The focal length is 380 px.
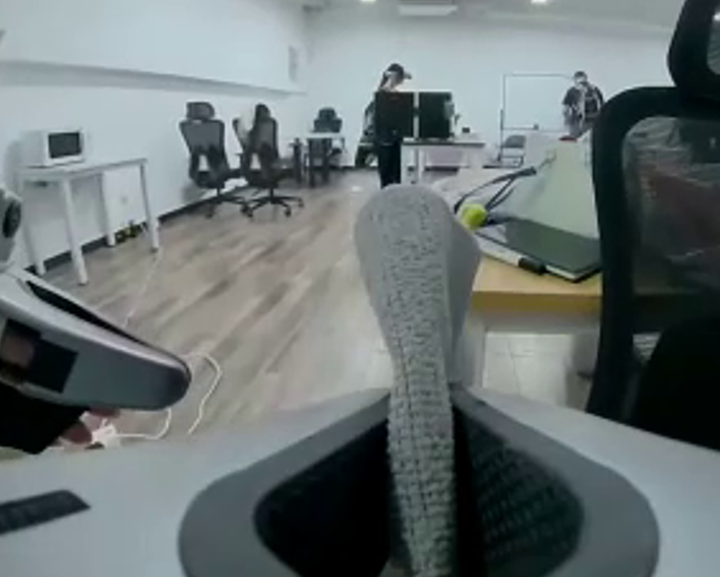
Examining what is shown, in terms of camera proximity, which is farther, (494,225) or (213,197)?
(213,197)

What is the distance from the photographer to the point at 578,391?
1290mm

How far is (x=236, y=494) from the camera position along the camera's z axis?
2.63 inches

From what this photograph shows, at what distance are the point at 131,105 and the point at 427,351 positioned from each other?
3.921 metres

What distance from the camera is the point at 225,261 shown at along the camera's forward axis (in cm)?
276.3

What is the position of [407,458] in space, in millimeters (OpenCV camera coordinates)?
(9, 38, 85)

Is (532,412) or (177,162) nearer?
(532,412)

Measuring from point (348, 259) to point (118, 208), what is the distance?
6.972ft

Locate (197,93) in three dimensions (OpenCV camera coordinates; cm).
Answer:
(-184.4, -201.6, 376.7)

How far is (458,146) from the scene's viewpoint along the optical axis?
137.94 inches

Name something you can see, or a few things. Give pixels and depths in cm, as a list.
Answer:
- upright grey cloth [422, 358]: 10.0 cm

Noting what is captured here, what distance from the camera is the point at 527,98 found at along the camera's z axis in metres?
4.408

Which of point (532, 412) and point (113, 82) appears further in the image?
point (113, 82)

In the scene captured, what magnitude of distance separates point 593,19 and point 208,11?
5015 millimetres

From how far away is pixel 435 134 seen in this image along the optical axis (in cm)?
342.9

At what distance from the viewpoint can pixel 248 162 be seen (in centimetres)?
373.0

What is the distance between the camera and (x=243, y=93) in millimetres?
4474

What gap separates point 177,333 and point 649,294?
1960 millimetres
